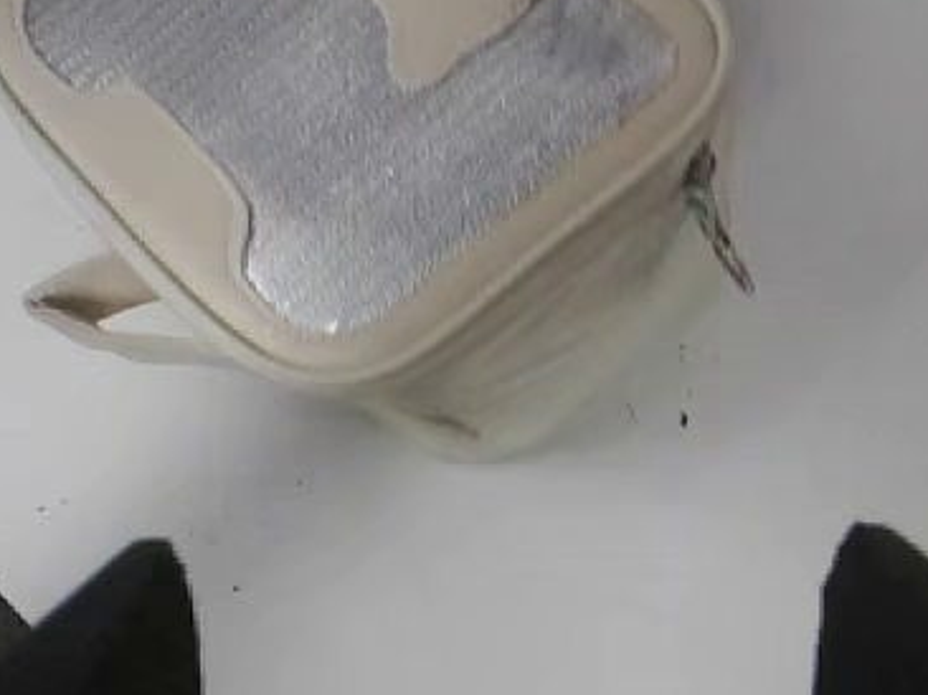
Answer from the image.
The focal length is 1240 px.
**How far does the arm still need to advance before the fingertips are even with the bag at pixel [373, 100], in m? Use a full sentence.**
Along the gripper's pointing direction, the bag at pixel [373, 100] lies ahead of the fingertips by 0.179 m.

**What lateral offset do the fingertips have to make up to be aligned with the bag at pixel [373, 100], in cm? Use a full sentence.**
Seen from the wrist camera, the bag at pixel [373, 100] is offset from the fingertips by 2.7 cm left.

